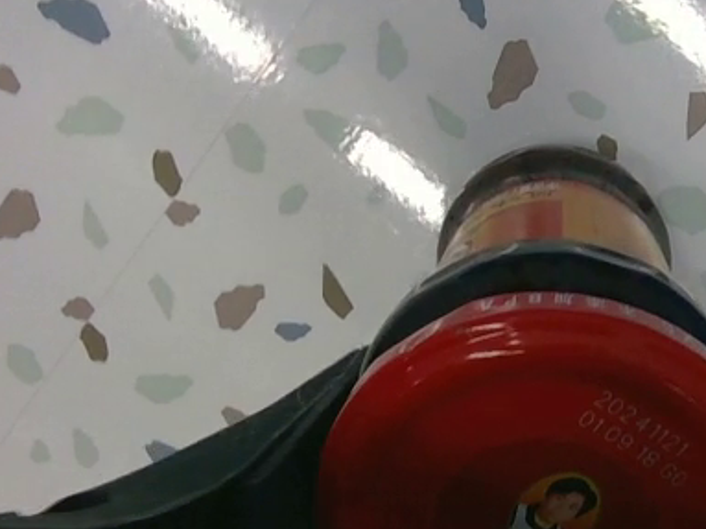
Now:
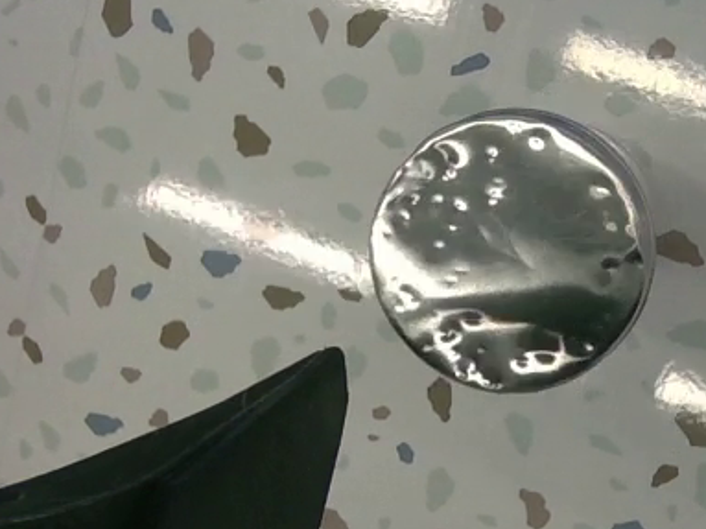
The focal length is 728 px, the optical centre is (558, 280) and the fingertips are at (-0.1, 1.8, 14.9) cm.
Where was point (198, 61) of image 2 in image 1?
[504, 83]
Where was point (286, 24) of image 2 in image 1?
[653, 93]
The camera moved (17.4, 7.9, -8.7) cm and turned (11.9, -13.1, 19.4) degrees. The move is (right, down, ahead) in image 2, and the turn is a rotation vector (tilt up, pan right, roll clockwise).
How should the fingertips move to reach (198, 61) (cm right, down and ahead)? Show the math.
In image 1: (504, 83)
Lens distortion: small
Corrected for the turn = (504, 83) rotated by (-11.9, 13.1, -19.4) degrees = (632, 237)
Disparity in x = 632 - 198 = 434 px
Pixels from centre = 632 - 558 = 74 px
Depth = (focal length × move right - pixels from centre × move ahead) / disparity = (728 × 17.4 - 74 × (-8.7)) / 434 = (12667.2 - (-643.8)) / 434 = 13311 / 434 = 30.7 cm
Right of the camera ≈ -15.3 cm
Down from the camera ≈ -9.3 cm
From the fingertips = (right, down, depth) - fingertips = (-15.3, -9.3, 30.7) - (-0.1, 1.8, 14.9) = (-15.2, -11.1, 15.8) cm
If I closed now, would that point be between the fingertips? no
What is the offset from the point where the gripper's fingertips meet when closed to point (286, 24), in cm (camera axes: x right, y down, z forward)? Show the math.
In image 1: (653, 93)
Lens distortion: small
Corrected for the turn = (653, 93) rotated by (-11.9, 13.1, -19.4) degrees = (776, 192)
Disparity in x = 776 - 286 = 490 px
Pixels from centre = 776 - 558 = 218 px
Depth = (focal length × move right - pixels from centre × move ahead) / disparity = (728 × 17.4 - 218 × (-8.7)) / 490 = (12667.2 - (-1896.6)) / 490 = 14563.8 / 490 = 29.7 cm
Right of the camera = (x - centre x) × depth / focal length = (286 - 558) × 29.7 / 728 = -11.1 cm
Down from the camera = (y - centre y) × depth / focal length = (24 - 280) × 29.7 / 728 = -10.4 cm
From the fingertips = (right, down, depth) - fingertips = (-11.1, -10.4, 29.7) - (-0.1, 1.8, 14.9) = (-11.0, -12.2, 14.8) cm
If I closed now, would that point be between the fingertips? no
